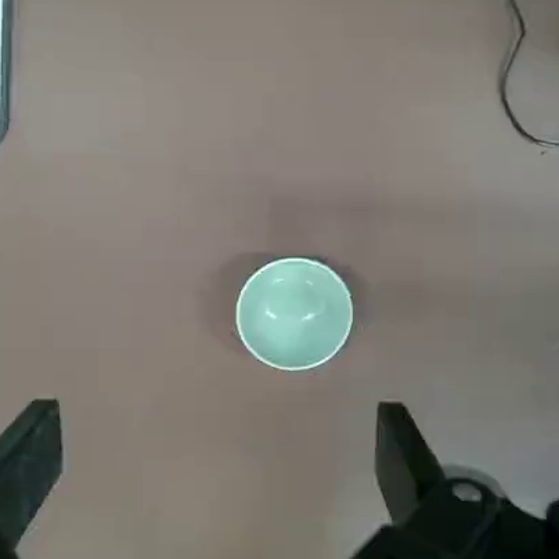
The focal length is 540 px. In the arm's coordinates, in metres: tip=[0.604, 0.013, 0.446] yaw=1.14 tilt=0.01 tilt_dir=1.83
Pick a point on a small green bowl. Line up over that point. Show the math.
Small green bowl: pixel (295, 302)
Spot straight below the gripper: (247, 234)
Gap right in the picture ≈ 0.053 m
Gap up in the picture ≈ -0.074 m
Picture right, in the arm's axes = (cos(yaw), sin(yaw)) = (cos(1.14), sin(1.14)) = (0.418, 0.909)
Picture up, in the arm's axes = (-sin(yaw), cos(yaw)) = (-0.909, 0.418)
Move = gap right × picture right + gap up × picture up = 0.053 × (0.418, 0.909) + (-0.074) × (-0.909, 0.418) = (0.089, 0.017) m
Target = tip + move = (0.604, 0.013) + (0.089, 0.017) = (0.693, 0.030) m
Distance to move = √(0.089² + 0.017²) = 0.091 m
Lined up before the move (within 0.02 m)? 0.091 ≥ 0.02, so no
